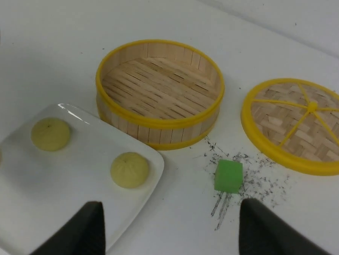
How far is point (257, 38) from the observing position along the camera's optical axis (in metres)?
0.814

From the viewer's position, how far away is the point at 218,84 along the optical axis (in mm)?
610

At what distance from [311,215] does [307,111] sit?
0.606 ft

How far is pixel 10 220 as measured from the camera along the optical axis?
451 mm

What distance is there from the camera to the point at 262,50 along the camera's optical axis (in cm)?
78.3

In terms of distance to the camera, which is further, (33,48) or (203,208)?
(33,48)

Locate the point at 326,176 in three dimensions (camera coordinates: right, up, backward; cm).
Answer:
(25.0, -7.7, -55.6)

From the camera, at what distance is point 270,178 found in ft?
1.780

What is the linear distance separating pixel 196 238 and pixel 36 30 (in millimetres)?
574

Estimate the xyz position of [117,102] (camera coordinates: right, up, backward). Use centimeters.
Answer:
(-9.0, 4.2, -58.6)

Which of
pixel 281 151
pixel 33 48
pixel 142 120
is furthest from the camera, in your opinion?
pixel 33 48

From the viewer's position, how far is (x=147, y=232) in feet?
1.513

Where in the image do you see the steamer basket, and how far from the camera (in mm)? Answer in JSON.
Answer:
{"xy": [158, 127], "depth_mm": 523}

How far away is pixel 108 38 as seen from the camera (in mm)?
764

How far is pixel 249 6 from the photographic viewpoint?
84.9 centimetres

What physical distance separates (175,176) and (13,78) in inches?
14.43

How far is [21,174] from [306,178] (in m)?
0.438

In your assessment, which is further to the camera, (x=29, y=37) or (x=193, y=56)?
(x=29, y=37)

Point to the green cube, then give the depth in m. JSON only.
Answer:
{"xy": [228, 176], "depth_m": 0.499}
